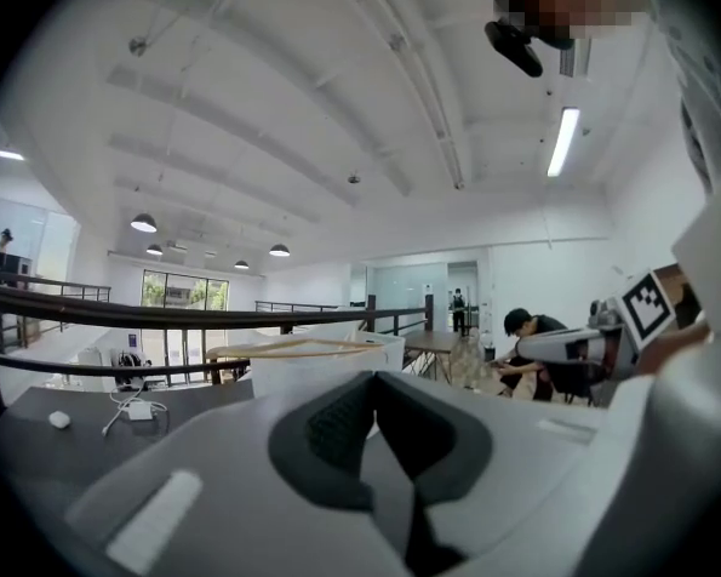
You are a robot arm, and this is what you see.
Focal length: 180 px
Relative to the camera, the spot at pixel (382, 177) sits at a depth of 11.0 ft.
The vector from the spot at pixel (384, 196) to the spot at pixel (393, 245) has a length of 4.1 ft.
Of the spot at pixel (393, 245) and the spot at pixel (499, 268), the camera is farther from the spot at pixel (393, 245).
